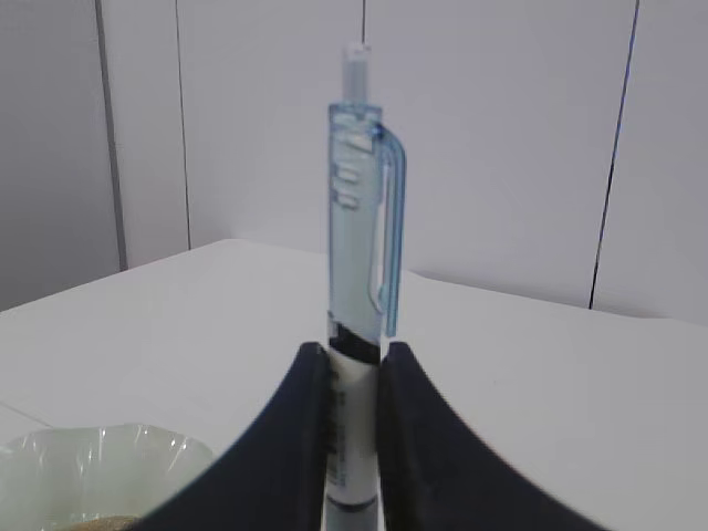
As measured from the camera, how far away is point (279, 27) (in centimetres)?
99.7

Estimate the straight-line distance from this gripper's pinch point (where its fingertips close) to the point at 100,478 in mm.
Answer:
355

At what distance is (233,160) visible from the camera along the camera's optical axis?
1.121 m

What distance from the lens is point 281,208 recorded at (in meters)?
1.089

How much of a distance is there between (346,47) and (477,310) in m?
0.500

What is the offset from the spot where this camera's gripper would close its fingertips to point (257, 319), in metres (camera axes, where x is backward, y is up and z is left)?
(-0.624, -0.077, 0.134)

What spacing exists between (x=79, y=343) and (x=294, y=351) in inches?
10.32

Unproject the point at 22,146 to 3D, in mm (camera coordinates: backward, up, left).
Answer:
(-1108, 198, 674)

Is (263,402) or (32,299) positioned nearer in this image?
(263,402)

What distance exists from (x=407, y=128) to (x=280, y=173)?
11.19 inches

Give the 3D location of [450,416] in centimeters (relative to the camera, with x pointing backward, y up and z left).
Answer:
(-8.6, -2.7, -1.5)

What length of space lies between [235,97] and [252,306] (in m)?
0.490

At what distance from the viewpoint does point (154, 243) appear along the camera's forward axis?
1307mm

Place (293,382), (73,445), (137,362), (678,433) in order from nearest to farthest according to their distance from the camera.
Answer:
(293,382), (73,445), (678,433), (137,362)

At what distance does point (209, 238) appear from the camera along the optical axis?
1.208 metres

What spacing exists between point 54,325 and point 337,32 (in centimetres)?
63.8

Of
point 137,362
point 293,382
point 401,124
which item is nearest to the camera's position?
point 293,382

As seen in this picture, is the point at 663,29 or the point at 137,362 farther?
the point at 663,29

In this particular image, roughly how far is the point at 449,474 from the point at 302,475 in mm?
19

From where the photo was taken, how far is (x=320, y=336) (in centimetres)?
69.5

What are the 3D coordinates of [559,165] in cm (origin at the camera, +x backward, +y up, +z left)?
(-82.6, 12.0, -30.8)

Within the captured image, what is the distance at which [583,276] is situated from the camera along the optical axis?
0.846 meters

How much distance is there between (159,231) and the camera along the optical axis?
128.6cm

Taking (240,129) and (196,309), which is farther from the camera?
(240,129)

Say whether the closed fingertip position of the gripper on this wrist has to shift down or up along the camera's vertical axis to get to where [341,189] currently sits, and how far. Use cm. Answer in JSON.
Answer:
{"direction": "up", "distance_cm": 3.6}

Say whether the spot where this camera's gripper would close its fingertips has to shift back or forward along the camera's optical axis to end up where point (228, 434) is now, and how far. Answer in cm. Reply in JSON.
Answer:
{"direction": "forward", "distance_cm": 37.3}

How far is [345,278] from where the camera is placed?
0.108 m
